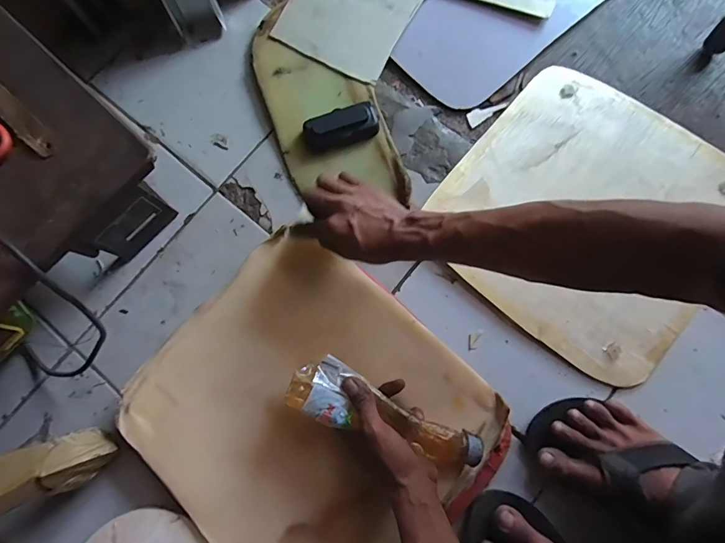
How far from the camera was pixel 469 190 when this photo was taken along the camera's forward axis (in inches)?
22.15

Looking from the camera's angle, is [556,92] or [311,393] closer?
[311,393]

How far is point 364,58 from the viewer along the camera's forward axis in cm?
61.2

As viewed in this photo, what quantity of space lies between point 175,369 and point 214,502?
0.544 feet

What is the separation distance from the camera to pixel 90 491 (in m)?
0.556

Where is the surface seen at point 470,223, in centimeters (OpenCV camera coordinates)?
(10.2, -4.6, 38.0)

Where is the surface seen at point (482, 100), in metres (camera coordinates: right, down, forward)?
(0.184, -0.261, 0.615)

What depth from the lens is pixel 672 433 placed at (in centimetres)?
49.6

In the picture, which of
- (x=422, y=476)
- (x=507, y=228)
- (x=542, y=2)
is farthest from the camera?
(x=542, y=2)

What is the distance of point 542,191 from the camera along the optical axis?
562mm

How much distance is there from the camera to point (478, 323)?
1.765 feet

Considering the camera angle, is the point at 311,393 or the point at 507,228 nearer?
the point at 507,228

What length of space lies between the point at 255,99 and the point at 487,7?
0.387 m

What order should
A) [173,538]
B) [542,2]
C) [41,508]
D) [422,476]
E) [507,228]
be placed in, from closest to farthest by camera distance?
[507,228]
[422,476]
[173,538]
[41,508]
[542,2]

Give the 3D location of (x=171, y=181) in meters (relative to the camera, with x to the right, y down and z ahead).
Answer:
(-0.287, -0.136, 0.605)

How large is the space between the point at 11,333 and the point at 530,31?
0.771 metres

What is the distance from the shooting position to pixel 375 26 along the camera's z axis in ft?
2.021

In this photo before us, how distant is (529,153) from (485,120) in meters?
0.087

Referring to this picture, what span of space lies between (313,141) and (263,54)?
17.2 cm

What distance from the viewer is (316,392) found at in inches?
16.83

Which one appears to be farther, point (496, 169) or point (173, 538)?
point (496, 169)

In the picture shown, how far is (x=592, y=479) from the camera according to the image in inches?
18.09

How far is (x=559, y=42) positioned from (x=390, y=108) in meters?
0.283
